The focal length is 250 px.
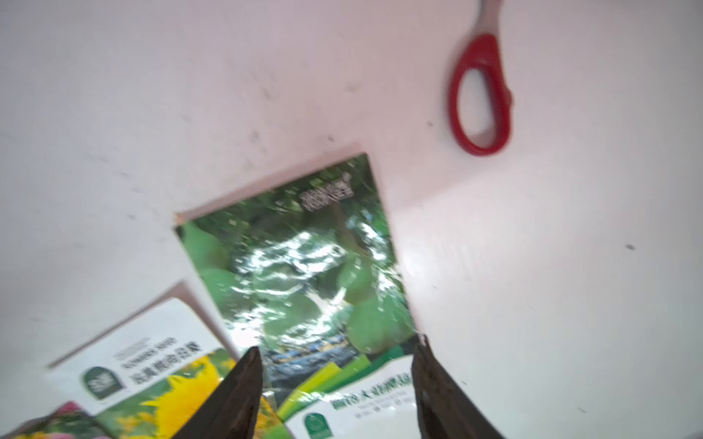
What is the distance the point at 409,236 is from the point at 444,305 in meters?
0.053

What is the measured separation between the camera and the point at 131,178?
0.136m

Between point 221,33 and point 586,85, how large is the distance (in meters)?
0.194

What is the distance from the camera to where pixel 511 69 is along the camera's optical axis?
13.0 cm

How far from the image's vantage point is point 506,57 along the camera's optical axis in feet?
0.424

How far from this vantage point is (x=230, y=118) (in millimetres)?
131

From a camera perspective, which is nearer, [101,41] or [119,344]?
[101,41]

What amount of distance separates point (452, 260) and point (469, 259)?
11 mm

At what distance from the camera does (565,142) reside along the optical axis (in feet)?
0.462

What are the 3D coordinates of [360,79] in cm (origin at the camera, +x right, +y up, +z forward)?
(1.1, 6.9, 12.9)

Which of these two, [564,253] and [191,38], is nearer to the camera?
[191,38]

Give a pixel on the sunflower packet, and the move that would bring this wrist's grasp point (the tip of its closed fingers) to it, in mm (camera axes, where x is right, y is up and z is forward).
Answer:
(163, 379), offset (-122, -52, 74)

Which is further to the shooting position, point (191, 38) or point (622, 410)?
point (622, 410)

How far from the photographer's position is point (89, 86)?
12.4 cm

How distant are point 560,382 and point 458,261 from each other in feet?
0.427

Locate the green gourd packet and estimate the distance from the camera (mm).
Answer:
(304, 266), 155 mm

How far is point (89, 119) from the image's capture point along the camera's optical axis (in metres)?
0.127

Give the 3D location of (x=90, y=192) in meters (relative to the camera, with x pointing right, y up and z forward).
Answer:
(-0.138, 0.014, 0.136)

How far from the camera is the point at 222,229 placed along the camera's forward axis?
14.6 cm
